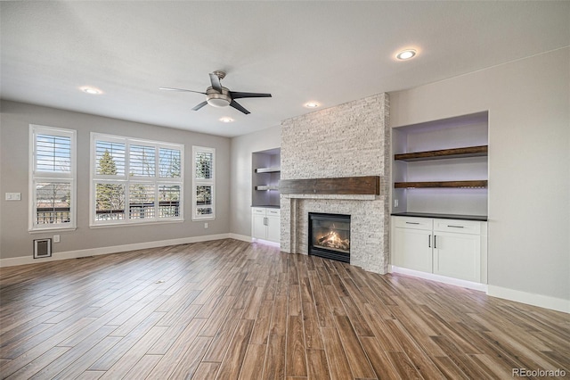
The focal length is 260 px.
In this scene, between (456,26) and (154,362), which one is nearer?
(154,362)

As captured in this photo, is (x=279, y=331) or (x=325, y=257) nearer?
(x=279, y=331)

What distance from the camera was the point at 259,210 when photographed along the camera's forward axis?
22.9ft

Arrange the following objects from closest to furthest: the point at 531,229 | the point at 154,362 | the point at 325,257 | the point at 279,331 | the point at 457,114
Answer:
the point at 154,362 → the point at 279,331 → the point at 531,229 → the point at 457,114 → the point at 325,257

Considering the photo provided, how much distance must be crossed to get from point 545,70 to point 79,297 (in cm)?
630

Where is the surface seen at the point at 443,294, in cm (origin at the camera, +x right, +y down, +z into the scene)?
(205, 136, 339)

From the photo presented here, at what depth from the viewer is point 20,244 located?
15.8 feet

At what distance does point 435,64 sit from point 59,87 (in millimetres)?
5584

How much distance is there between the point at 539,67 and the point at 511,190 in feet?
4.90

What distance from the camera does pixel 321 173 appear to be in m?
5.23

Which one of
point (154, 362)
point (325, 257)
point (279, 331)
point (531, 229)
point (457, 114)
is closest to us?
point (154, 362)

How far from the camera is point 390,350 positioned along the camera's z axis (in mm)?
2174

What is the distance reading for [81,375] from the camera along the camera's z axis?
187cm

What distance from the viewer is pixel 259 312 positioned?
2.87 m

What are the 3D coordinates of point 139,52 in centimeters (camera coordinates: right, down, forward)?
(-172, -162, 308)

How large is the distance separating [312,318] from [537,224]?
2.90 metres

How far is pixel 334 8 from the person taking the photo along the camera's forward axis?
7.72ft

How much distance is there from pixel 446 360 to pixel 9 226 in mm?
6823

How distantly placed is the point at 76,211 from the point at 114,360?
15.0ft

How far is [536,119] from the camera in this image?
3.15 metres

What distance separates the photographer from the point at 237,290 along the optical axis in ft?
11.6

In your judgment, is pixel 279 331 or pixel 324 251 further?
pixel 324 251

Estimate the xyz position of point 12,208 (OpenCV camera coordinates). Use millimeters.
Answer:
(-4979, 334, 4781)
